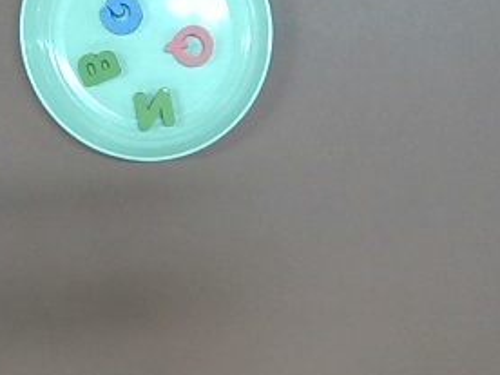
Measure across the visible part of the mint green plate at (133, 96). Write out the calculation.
Physical size ≈ 19.7 cm
Edges: (20, 31), (272, 31)
Size in the image = 272 − 20 = 252 px
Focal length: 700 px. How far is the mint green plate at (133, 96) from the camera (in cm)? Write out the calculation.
Distance = focal length × physical size / size in the image = 700 × 19.7 / 252 = 54.7 cm
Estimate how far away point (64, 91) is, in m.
0.569
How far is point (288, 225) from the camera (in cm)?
60.4
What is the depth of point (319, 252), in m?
0.609
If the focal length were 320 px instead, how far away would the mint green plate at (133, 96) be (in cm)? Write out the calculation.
Distance = focal length × physical size / size in the image = 320 × 19.7 / 252 = 25.0 cm
